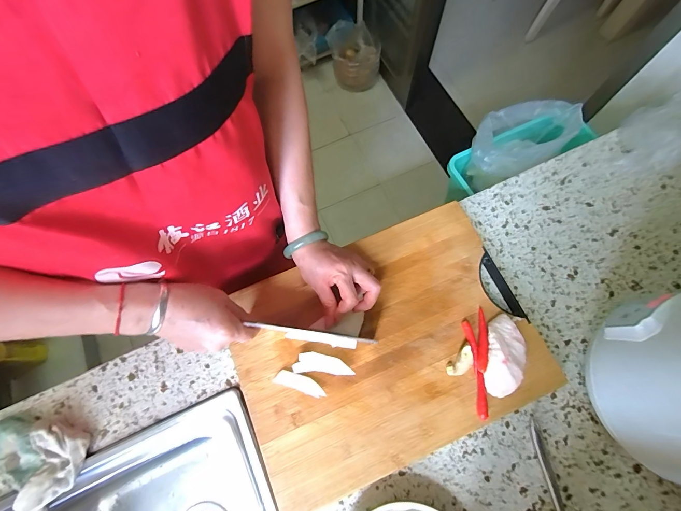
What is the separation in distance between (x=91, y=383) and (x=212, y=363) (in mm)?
171

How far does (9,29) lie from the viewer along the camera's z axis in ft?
0.424

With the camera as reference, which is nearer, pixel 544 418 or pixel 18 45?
pixel 18 45

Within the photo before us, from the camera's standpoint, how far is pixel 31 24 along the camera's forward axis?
13.2 cm

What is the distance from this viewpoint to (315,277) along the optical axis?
415 mm

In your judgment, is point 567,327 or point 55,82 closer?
point 55,82

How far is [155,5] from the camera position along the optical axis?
5.95 inches

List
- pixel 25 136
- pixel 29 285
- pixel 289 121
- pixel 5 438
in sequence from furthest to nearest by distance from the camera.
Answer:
pixel 5 438, pixel 289 121, pixel 29 285, pixel 25 136

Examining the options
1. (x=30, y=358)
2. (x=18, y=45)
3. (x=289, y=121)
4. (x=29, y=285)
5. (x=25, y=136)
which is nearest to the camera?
(x=18, y=45)

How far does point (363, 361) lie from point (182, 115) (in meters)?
0.349

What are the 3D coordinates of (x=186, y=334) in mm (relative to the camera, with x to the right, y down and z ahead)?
(-163, 83, 332)

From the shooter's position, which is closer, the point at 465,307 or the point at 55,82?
the point at 55,82

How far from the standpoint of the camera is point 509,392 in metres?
0.397

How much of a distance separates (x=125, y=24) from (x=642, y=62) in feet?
2.846

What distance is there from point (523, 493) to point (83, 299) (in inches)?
21.06

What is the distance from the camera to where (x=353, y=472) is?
1.252 feet

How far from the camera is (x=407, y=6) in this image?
1.317m

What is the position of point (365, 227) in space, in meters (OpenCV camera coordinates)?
(0.108, -0.124, 1.375)

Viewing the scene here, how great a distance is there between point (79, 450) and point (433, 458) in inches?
17.95

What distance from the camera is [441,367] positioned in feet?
1.378

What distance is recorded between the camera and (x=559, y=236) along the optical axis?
0.498 metres

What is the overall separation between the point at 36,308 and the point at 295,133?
0.295 metres

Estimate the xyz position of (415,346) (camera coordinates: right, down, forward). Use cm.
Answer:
(10.2, 12.3, 42.6)
